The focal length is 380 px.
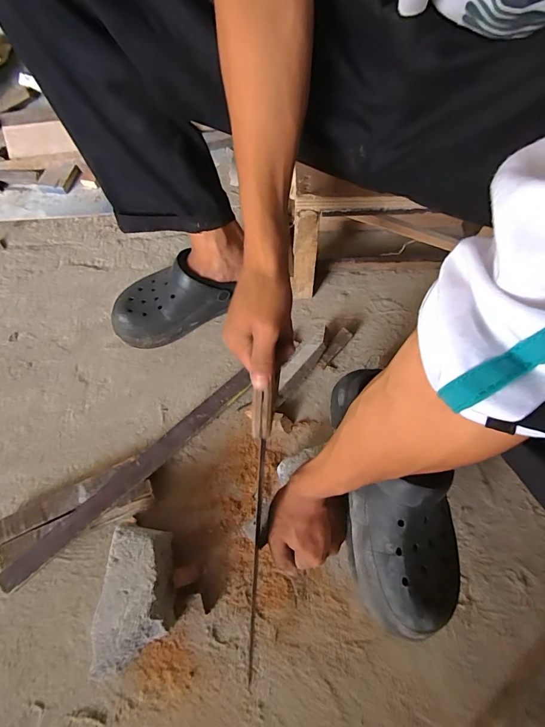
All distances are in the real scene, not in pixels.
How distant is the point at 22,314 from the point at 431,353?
0.713 meters

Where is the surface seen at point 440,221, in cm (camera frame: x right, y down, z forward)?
(31.7, -26.9, 71.3)

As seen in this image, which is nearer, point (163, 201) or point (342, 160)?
point (342, 160)

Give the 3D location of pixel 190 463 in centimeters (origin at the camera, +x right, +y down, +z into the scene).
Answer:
(-11.9, 14.5, 54.9)

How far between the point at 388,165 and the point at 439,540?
1.261 ft

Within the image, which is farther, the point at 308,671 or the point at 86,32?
the point at 308,671

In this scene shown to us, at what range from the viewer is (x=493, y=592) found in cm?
48.7

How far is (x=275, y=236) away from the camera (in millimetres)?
337

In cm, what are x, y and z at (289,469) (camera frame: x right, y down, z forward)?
(2.2, 13.4, 47.7)

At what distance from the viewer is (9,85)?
2.556ft

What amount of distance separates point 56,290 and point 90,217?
0.574 feet

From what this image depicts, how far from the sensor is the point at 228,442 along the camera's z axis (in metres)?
0.561

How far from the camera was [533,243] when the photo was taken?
0.137m

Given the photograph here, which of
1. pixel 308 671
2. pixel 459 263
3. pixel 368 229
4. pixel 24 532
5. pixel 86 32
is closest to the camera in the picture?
pixel 459 263

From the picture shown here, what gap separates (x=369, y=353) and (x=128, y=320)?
38.1cm

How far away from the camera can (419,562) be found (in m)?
0.367

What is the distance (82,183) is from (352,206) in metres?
0.596

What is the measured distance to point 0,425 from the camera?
1.885 ft

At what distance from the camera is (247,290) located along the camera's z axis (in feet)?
1.105

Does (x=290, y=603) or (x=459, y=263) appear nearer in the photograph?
(x=459, y=263)

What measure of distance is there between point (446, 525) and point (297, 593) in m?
0.212

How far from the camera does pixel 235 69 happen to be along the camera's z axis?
1.013ft

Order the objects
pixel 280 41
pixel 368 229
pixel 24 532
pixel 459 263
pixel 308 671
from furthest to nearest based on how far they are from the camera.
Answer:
1. pixel 368 229
2. pixel 24 532
3. pixel 308 671
4. pixel 280 41
5. pixel 459 263
